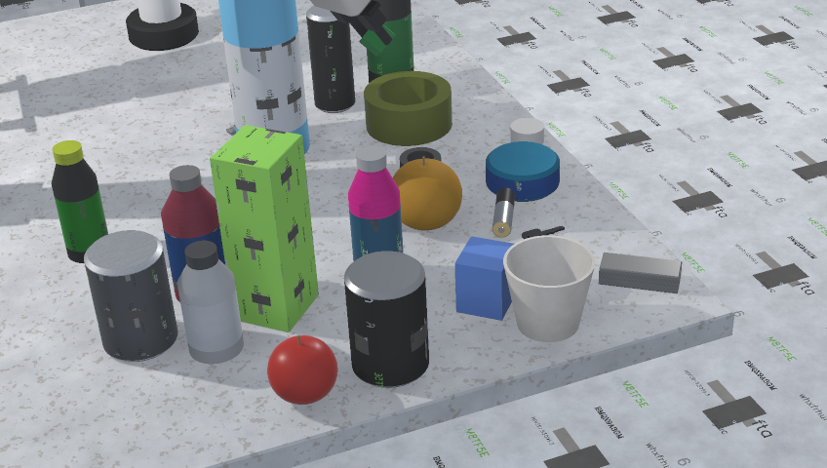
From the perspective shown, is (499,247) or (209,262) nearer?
(209,262)

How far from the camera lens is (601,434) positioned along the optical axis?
206.1cm

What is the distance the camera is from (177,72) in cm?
179.1

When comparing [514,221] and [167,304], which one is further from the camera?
[514,221]

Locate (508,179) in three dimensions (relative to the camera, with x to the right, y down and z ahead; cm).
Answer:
(10.7, -6.1, 146.1)

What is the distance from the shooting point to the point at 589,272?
1229 millimetres

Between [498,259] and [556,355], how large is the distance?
0.361ft

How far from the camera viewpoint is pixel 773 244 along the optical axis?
247.8 cm

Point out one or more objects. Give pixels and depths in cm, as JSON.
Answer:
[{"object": "bottle", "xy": [374, 205], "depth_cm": 128.6}, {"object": "block", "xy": [640, 272], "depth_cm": 131.7}]

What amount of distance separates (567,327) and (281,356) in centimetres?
27.9

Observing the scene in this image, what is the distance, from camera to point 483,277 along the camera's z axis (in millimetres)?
1274

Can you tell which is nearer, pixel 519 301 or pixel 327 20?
pixel 519 301

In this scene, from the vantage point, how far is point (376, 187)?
128.3cm

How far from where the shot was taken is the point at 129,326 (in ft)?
4.06

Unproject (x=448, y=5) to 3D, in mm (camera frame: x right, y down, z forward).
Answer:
(92, -609, 3470)

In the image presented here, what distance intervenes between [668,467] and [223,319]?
3.242ft

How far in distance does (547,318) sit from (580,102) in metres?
1.80

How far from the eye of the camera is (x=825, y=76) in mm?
3039
